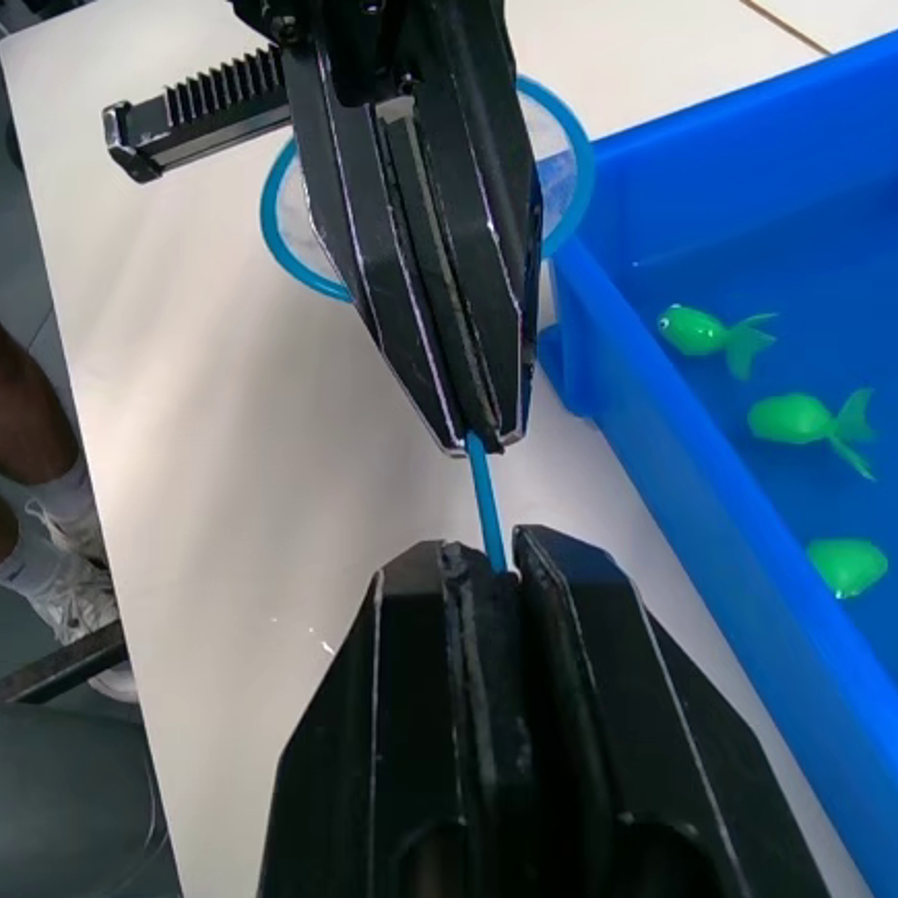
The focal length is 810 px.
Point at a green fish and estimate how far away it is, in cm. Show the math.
Pixel: (793, 418)
Endpoints: (754, 434), (874, 434)
Size in the image = 874 − 754 = 120 px
Actual size ≈ 3.5 cm
Distance = focal length × actual size ÷ size in the image = 810 × 3.5 ÷ 120 = 23.6 cm
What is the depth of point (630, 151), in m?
0.241
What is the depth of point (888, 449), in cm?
24.0
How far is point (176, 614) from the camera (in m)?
0.285
